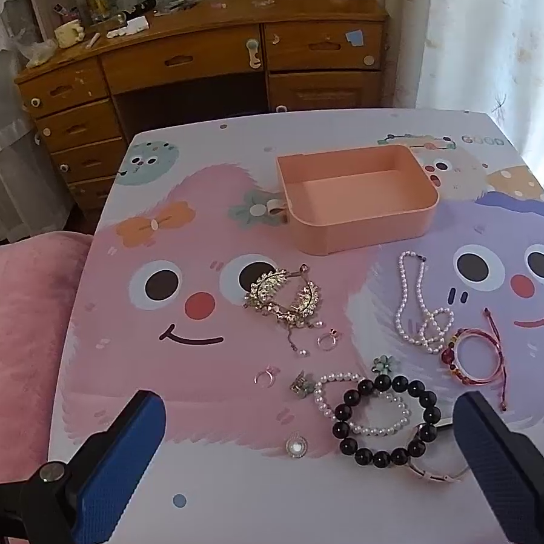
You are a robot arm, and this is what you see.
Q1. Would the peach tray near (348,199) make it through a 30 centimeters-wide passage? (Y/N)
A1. Y

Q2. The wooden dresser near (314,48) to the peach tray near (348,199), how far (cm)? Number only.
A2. 69.4

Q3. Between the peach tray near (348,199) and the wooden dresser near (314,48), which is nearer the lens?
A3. peach tray

